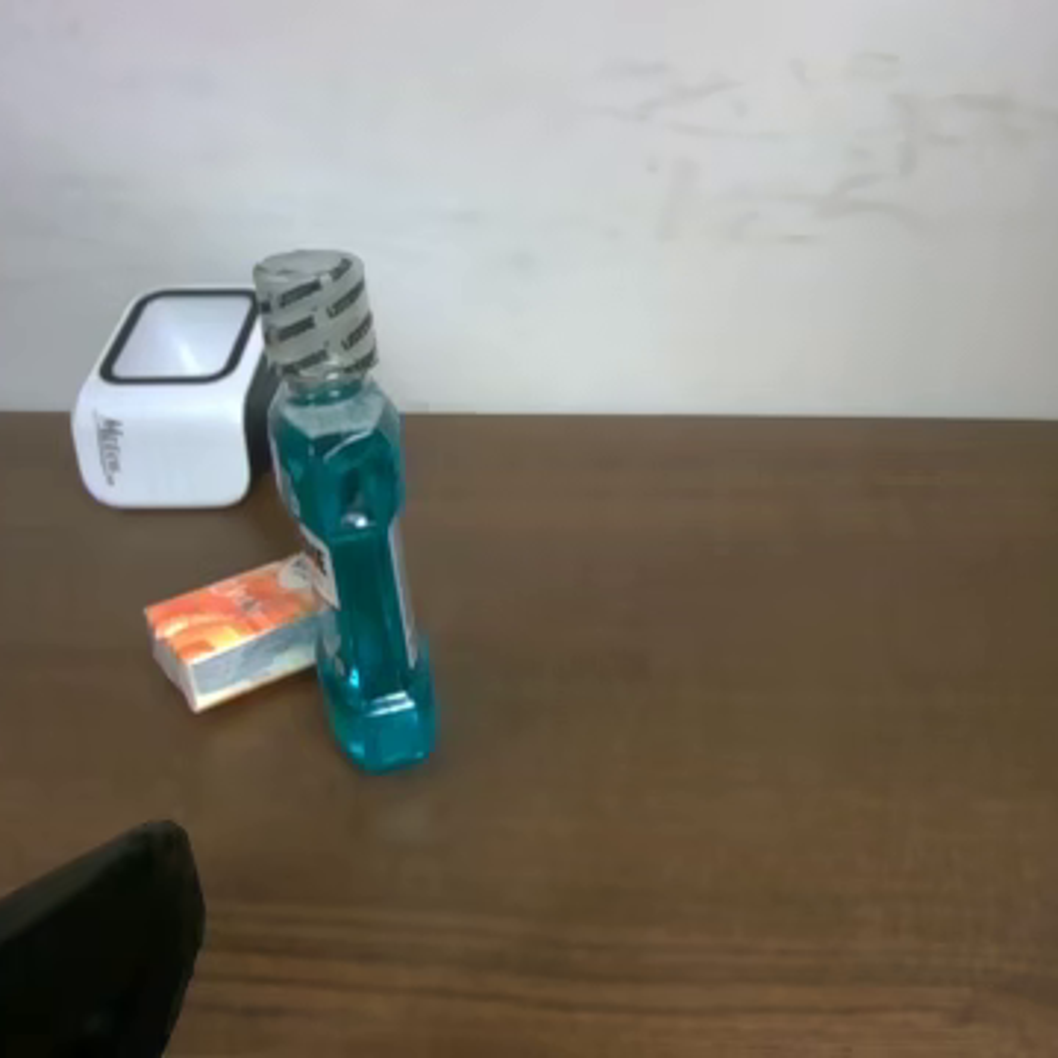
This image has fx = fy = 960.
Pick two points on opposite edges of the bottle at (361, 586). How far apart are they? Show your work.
True size ≈ 17.7 cm
Edge pixels: (305, 250), (392, 768)
Size in pixels = sqrt((392 - 305)^2 + (768 - 250)^2) = 525 px
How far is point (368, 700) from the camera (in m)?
0.329
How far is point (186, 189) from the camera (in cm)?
57.0
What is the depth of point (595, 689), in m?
0.383
